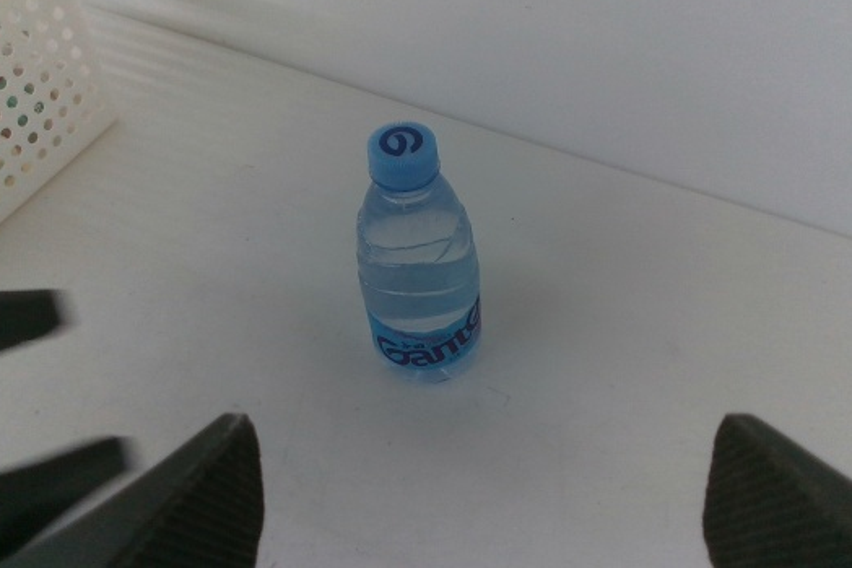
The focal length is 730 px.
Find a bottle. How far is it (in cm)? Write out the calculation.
Position in the image: (417, 249)
Endpoints: (358, 263), (471, 242)
Span in pixels = √((471 - 358)² + (263 - 242)²) = 115 px
Real span ≈ 5.9 cm
Depth = focal length × real span / span in pixels = 730 × 5.9 / 115 = 37.5 cm
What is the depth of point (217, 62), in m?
0.650
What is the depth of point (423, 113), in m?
0.610
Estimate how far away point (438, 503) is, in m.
0.402
